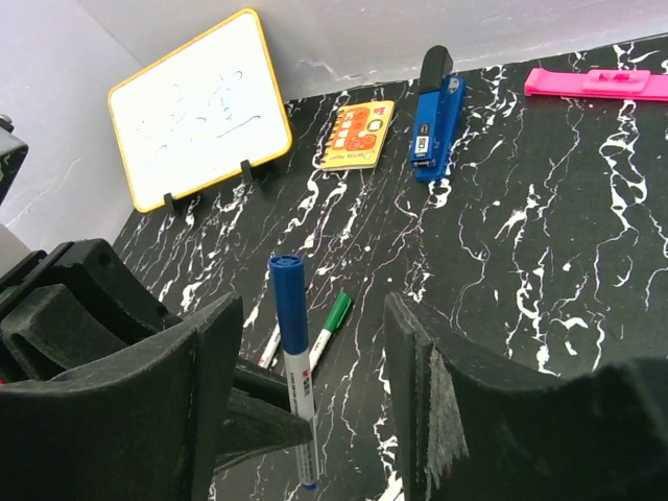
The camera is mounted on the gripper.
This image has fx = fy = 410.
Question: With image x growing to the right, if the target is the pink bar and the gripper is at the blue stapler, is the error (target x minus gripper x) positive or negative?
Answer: Positive.

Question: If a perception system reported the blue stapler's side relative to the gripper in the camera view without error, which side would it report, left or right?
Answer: Right.

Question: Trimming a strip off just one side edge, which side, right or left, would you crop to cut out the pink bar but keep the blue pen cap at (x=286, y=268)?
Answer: Right.

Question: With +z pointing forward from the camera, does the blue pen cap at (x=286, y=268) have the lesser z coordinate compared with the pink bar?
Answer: Yes.

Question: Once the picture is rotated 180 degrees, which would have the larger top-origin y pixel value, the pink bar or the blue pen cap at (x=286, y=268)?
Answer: The pink bar.

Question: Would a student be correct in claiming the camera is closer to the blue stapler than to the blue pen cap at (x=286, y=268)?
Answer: No.

